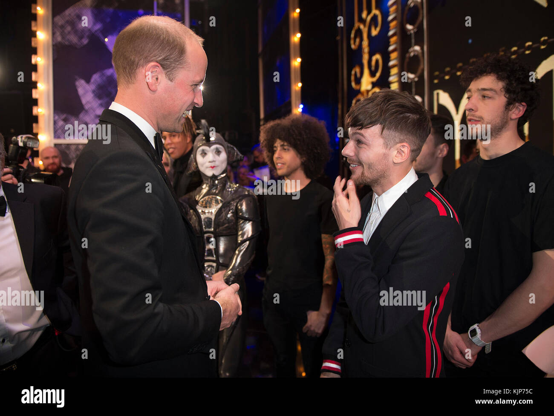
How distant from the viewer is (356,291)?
54.4 inches

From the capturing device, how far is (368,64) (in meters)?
4.56

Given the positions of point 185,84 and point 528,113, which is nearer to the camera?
point 185,84

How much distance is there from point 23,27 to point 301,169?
16.4 feet

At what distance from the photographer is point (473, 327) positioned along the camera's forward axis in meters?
1.89

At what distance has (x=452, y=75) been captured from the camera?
3.34 m

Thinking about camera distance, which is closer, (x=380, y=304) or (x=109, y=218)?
(x=109, y=218)

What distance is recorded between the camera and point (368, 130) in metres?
1.61

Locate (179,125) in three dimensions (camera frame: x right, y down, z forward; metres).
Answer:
(-0.37, -0.31, 1.42)

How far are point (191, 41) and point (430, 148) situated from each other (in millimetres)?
2075

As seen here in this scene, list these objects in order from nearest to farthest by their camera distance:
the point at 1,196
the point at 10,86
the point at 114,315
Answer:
1. the point at 114,315
2. the point at 1,196
3. the point at 10,86

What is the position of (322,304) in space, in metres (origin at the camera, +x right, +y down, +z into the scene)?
(0.31, 0.65, 2.52)

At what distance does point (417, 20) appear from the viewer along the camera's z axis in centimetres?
368

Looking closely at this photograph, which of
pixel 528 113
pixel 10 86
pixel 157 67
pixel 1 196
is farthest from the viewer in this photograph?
pixel 10 86

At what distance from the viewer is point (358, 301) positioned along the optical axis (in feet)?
4.50

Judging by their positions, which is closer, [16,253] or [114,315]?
[114,315]

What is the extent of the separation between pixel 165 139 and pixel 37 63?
337 centimetres

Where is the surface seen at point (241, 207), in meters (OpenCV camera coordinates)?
(-0.26, 0.00, 2.74)

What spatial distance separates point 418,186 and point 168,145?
269 cm

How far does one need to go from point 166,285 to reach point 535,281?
166cm

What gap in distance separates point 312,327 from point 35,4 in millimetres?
6009

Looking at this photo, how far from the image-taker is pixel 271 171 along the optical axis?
480cm

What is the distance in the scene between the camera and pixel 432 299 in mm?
1432
